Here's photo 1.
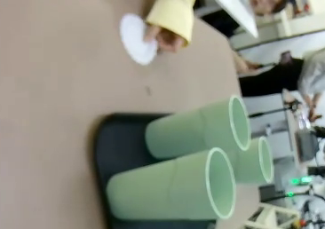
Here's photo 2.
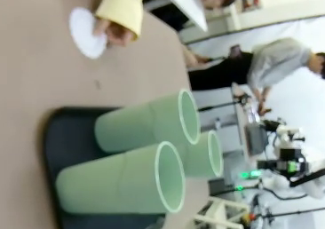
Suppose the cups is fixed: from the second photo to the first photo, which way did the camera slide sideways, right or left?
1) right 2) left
2)
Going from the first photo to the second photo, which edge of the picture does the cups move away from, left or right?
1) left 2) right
2)
